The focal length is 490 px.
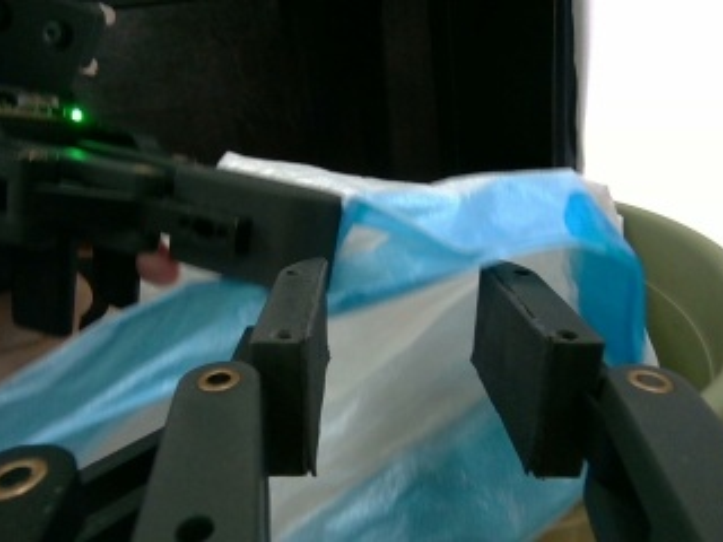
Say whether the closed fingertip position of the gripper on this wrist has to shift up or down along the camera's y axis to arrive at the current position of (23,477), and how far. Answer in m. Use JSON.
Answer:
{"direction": "down", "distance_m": 0.017}

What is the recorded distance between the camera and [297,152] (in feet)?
4.486

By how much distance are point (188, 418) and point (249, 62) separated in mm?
1291

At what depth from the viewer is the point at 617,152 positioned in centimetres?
172.2

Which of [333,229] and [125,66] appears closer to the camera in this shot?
[333,229]

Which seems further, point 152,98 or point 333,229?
point 152,98

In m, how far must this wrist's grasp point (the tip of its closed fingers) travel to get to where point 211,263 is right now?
0.075

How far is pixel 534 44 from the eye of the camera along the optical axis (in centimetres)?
134.0

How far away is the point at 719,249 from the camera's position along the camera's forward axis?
18.8 centimetres

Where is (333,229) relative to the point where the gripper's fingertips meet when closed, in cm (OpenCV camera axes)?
(-1.7, -1.9, 4.2)

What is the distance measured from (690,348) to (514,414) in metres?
0.155

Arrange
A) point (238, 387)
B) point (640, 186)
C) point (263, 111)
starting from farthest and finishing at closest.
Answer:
point (640, 186) > point (263, 111) > point (238, 387)

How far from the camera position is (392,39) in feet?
4.737

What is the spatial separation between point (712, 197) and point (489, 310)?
1851 millimetres

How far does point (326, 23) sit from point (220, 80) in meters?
0.345

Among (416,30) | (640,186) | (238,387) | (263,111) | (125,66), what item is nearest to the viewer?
(238,387)

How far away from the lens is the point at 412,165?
1.623 meters

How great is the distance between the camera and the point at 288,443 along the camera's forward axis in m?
0.077

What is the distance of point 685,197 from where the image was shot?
5.313 ft

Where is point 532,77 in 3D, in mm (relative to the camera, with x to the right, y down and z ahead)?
(481, -545, 1381)

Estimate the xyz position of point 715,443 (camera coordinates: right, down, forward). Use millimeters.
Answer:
(39, 19, 54)

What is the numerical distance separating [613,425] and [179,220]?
13.3 centimetres

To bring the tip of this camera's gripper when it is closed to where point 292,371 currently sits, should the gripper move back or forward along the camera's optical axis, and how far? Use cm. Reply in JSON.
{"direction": "back", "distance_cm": 3.9}

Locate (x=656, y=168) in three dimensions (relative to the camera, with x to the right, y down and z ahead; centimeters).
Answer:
(99.3, -34.7, 164.8)

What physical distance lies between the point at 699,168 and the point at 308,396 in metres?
1.866

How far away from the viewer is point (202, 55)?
3.722 feet

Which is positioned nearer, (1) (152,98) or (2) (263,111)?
(1) (152,98)
